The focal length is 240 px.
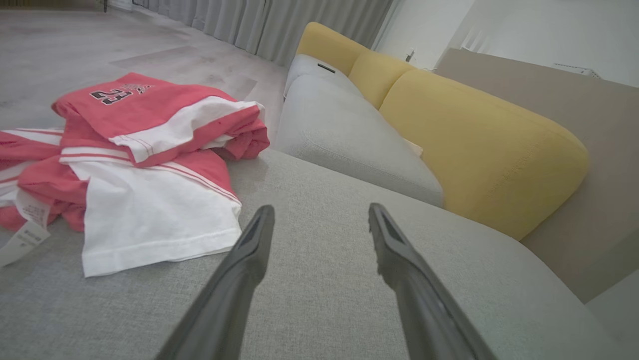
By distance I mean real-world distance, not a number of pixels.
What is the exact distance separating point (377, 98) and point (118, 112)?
1.759 meters

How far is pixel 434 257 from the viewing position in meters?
0.366

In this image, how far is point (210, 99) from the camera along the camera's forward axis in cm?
28.2

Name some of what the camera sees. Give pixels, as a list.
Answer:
- white tag (22, 238)

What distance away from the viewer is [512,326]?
320 millimetres

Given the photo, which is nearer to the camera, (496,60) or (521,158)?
(521,158)

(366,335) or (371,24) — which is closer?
(366,335)

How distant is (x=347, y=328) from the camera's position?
0.741 feet

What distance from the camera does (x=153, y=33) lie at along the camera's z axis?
2168 millimetres

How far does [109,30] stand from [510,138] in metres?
2.661

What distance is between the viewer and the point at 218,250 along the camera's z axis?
0.746 ft

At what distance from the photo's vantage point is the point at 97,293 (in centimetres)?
16.8

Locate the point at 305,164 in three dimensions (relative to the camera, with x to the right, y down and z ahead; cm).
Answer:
(-2.6, -5.0, 46.3)

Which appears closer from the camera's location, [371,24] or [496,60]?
[496,60]

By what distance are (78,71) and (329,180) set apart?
1.480 m

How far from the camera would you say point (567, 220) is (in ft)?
2.542

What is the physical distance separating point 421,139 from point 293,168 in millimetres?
911

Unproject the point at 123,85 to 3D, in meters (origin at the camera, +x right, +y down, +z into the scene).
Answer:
(-0.236, -0.126, 0.284)
